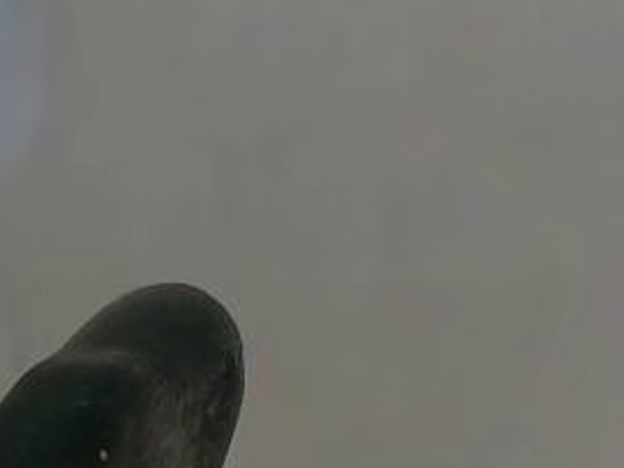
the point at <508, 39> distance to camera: 27.1 centimetres
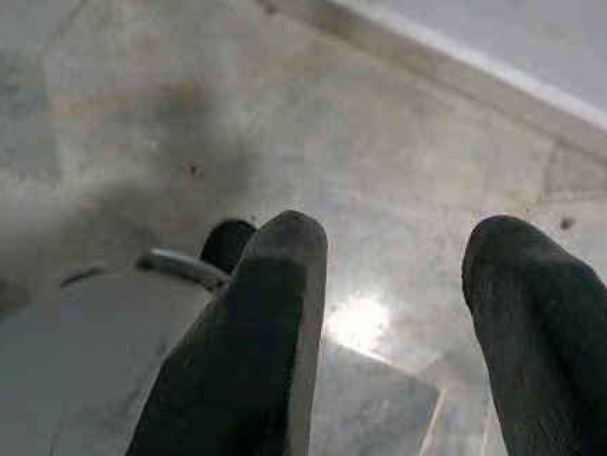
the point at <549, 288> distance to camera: 6.9 centimetres
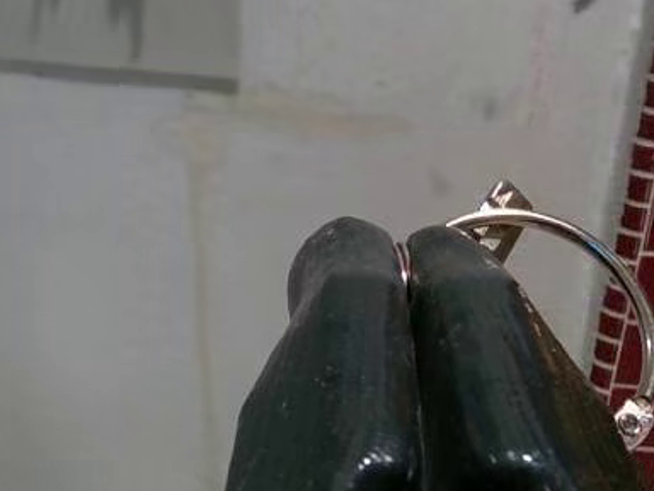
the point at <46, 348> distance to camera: 62.1 centimetres
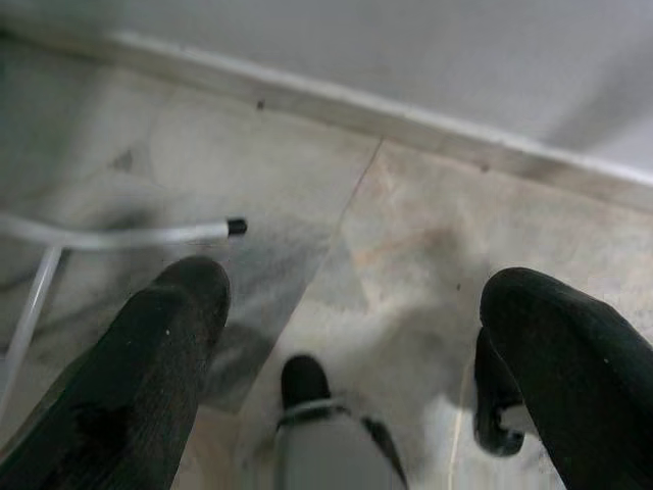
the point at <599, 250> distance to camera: 68.5 centimetres
